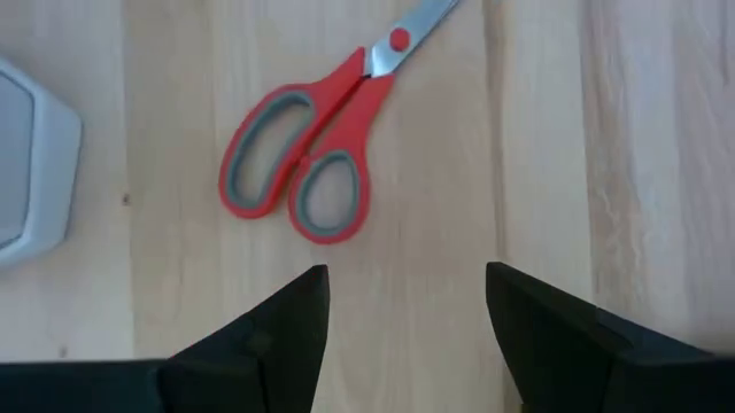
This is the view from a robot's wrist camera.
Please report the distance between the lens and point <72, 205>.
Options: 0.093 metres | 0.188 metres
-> 0.188 metres
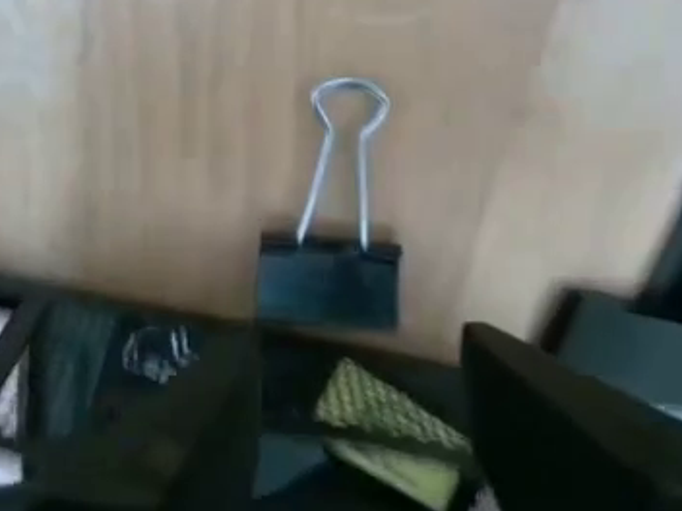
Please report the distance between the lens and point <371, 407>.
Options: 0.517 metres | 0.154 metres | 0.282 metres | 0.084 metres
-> 0.154 metres
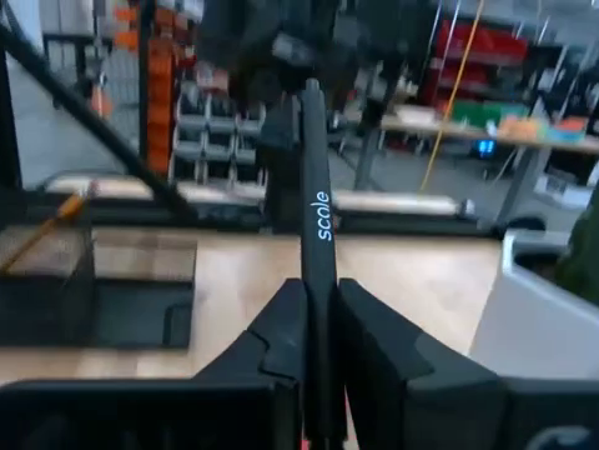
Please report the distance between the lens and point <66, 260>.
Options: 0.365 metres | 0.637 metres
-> 0.365 metres
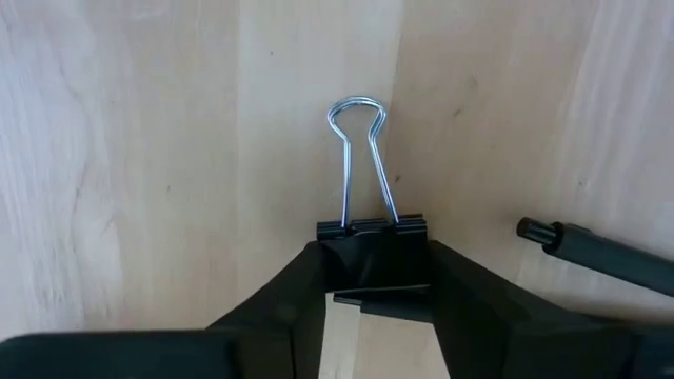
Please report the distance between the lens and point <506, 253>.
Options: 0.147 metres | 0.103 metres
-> 0.103 metres
